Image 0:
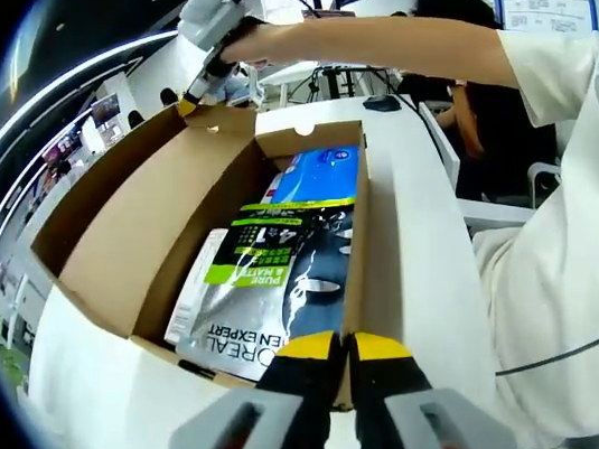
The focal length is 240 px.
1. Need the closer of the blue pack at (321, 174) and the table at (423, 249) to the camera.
the table
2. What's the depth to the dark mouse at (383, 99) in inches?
~21.9 inches
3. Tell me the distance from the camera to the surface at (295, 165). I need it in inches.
~11.3 inches
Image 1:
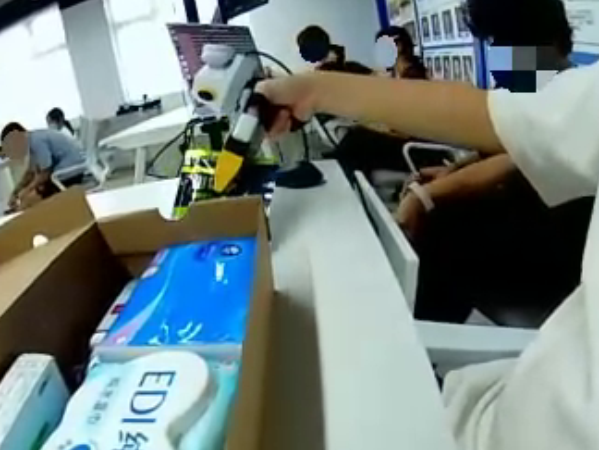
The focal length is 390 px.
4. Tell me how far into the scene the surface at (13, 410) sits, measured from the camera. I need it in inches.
~5.5 inches
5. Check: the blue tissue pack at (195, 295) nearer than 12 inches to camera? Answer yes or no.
yes
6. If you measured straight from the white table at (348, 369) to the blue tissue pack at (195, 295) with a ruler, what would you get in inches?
~4.7 inches
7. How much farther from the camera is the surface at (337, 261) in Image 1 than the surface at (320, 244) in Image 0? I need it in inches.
9.2 inches
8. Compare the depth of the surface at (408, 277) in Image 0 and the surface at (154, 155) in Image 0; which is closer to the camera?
the surface at (408, 277) in Image 0
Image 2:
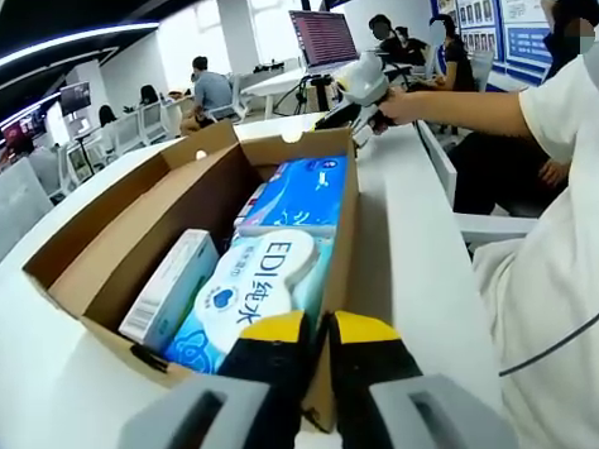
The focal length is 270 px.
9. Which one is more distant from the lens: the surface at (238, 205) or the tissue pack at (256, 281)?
the surface at (238, 205)
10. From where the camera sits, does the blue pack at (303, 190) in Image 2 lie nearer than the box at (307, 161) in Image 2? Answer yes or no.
yes
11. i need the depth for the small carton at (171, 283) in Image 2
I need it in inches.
~7.1 inches
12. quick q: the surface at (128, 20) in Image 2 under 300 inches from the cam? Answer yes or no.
yes
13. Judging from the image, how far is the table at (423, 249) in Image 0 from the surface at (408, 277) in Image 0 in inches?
~1.5 inches
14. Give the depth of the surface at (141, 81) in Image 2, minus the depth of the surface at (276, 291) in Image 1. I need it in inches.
163.5 inches
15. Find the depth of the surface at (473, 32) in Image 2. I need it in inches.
~74.7 inches
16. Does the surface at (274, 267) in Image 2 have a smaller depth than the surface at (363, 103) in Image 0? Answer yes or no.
yes
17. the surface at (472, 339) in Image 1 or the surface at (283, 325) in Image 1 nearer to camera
the surface at (283, 325) in Image 1
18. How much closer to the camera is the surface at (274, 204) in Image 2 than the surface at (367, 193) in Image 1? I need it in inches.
17.1 inches
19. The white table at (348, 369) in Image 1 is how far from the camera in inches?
~10.2 inches
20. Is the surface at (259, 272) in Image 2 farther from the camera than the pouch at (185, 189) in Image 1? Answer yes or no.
no
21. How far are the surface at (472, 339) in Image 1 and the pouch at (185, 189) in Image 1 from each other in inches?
~14.8 inches
